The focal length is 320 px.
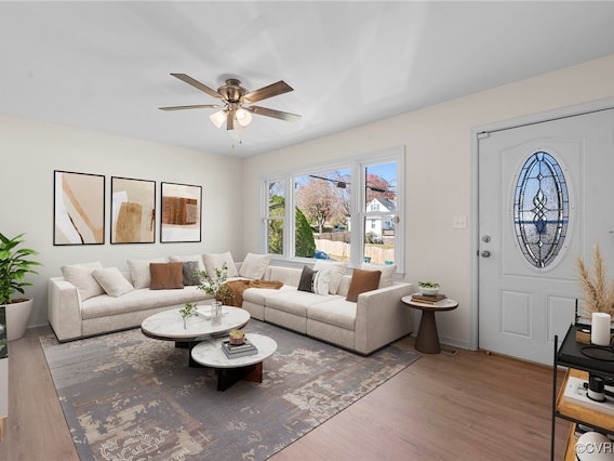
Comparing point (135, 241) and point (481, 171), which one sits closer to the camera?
point (481, 171)

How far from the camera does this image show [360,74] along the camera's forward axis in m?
2.83

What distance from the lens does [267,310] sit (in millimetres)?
4106

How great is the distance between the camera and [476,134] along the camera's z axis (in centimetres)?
333

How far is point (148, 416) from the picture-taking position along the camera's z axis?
6.75 ft

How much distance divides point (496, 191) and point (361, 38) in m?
2.01

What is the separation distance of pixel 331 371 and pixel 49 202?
408cm

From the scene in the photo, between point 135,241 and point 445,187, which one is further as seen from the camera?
point 135,241

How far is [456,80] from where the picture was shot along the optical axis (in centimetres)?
301

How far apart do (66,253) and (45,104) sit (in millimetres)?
1891

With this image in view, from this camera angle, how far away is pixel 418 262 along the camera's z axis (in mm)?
3754

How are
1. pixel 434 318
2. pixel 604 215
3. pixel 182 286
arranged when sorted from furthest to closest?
pixel 182 286
pixel 434 318
pixel 604 215

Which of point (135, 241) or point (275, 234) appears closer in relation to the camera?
point (135, 241)

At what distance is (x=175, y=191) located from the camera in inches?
206

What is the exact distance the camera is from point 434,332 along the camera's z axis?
3269 mm

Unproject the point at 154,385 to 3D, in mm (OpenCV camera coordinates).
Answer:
(-1198, 1211, 2444)

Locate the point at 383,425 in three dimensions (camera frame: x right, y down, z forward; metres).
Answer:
(0.48, 1.24, 2.04)

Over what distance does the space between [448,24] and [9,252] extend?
4.75 metres

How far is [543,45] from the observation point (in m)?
2.47

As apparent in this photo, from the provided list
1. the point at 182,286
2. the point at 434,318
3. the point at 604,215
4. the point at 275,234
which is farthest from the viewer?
the point at 275,234

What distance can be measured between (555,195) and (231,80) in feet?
10.1

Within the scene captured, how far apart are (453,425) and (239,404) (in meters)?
1.41

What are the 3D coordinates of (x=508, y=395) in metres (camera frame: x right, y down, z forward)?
(1.50, 1.23, 2.44)
